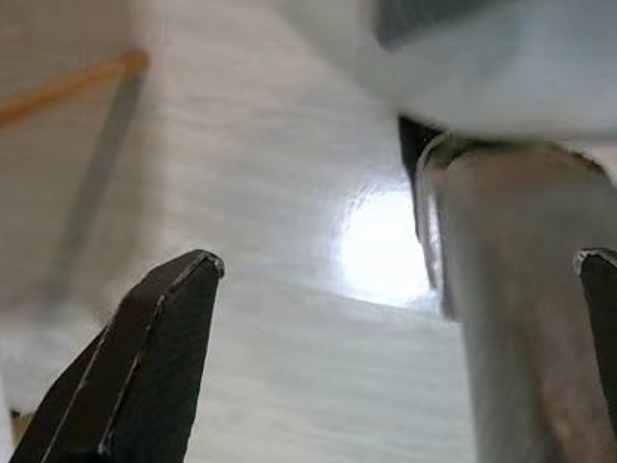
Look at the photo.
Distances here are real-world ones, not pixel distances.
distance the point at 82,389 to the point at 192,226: 24.0 in.
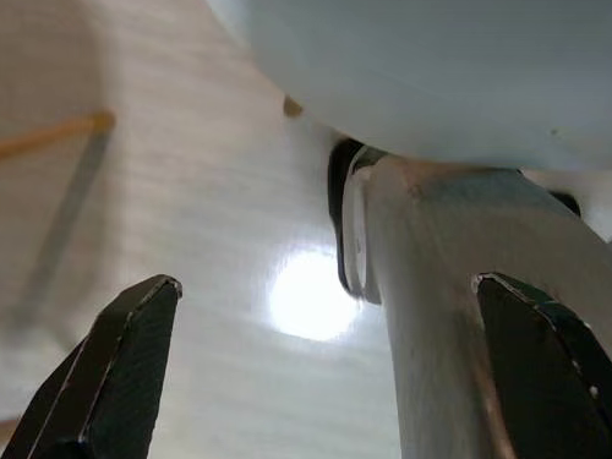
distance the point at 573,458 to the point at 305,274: 21.6 in.
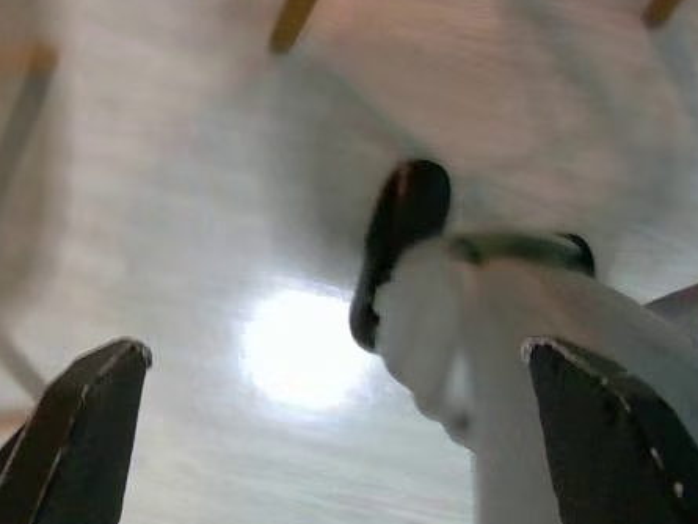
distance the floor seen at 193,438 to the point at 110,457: 24.0 in.
